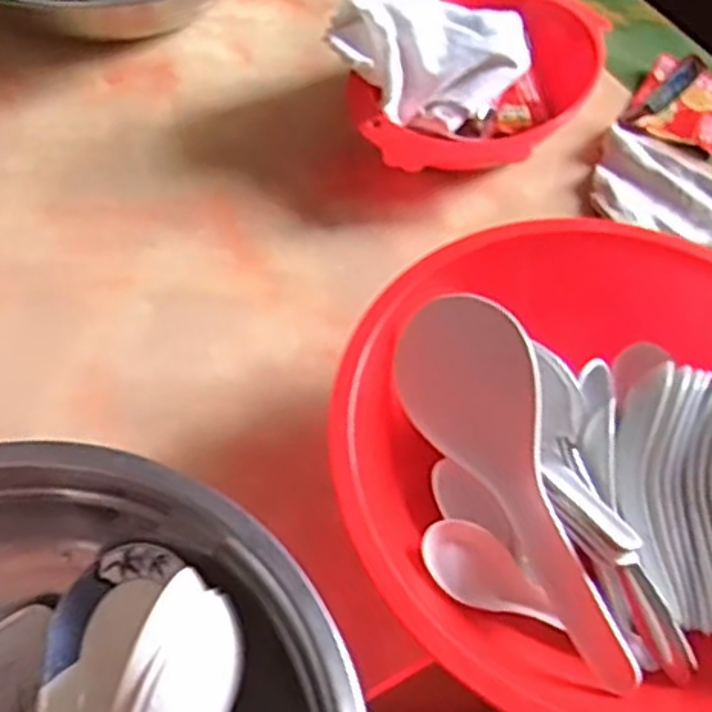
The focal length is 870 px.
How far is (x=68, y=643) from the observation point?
1.215 feet

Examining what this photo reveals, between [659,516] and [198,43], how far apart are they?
45.5cm

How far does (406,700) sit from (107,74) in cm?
45.3

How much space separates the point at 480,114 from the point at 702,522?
0.296 m

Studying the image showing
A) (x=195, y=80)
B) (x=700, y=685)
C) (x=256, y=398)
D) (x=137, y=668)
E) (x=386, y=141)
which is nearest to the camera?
(x=137, y=668)

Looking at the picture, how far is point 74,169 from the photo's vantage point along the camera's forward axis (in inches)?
21.60

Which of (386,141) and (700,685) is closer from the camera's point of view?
(700,685)

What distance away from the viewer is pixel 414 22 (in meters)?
0.551

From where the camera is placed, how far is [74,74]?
1.977 ft

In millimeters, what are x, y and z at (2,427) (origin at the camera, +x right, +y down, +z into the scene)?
(-179, 36, 446)

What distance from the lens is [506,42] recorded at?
563 millimetres

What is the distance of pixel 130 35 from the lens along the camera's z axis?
1.990ft

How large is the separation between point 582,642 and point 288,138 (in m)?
0.363

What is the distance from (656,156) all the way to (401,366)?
0.275 metres

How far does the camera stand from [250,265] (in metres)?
0.516

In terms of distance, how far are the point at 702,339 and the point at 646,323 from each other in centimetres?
3.0

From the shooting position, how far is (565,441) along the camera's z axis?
409 mm

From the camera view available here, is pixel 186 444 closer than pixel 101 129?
Yes

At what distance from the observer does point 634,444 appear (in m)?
0.413

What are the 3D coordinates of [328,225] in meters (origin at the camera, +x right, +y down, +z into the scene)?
(-0.017, -0.081, 0.539)

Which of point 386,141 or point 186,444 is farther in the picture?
point 386,141

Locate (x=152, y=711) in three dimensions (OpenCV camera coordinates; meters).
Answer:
(-0.072, 0.126, 0.316)

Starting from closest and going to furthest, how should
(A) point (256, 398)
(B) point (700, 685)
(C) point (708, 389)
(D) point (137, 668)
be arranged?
1. (D) point (137, 668)
2. (B) point (700, 685)
3. (C) point (708, 389)
4. (A) point (256, 398)
